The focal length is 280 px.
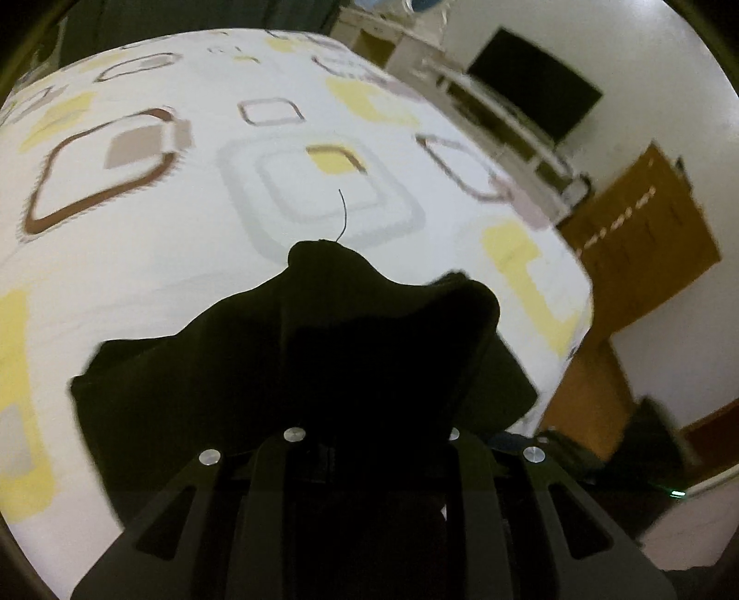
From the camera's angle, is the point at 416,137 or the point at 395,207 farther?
the point at 416,137

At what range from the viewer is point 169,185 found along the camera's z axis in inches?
8.93

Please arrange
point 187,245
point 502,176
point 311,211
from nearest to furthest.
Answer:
point 187,245
point 311,211
point 502,176

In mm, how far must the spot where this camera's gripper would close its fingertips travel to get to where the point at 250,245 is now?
180

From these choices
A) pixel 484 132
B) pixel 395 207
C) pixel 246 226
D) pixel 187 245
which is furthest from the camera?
pixel 484 132

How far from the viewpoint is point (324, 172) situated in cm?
33.5

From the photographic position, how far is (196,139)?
27.5cm

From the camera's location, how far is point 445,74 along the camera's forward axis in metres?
1.42

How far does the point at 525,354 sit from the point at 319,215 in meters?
0.31

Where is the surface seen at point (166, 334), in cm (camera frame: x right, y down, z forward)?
(-15.1, 1.9, 16.9)

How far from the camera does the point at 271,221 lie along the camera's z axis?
0.860 ft

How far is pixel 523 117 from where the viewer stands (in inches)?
50.63

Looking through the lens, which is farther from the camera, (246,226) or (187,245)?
(246,226)

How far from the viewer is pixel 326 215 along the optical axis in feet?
0.98

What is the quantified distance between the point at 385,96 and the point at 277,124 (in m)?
0.45

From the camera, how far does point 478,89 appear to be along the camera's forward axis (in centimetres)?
137.0

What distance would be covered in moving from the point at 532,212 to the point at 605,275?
36.42 inches

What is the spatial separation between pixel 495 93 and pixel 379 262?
6.284 feet

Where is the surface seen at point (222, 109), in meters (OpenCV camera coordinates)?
(-0.241, -0.324, 0.329)

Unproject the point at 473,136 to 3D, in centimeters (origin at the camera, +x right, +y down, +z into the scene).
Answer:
(64.3, -107.9, 146.0)

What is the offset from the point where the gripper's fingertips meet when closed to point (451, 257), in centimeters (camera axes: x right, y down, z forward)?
(10.6, -10.1, 22.7)

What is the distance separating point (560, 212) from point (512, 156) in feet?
1.40

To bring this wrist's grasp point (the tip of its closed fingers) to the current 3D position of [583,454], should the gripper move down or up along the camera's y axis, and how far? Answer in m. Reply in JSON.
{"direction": "down", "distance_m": 0.088}

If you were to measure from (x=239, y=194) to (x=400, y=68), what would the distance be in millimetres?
2175

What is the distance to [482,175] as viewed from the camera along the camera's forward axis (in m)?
0.58

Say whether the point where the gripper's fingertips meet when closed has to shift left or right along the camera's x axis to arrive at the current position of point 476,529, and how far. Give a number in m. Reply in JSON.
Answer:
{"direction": "right", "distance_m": 0.021}
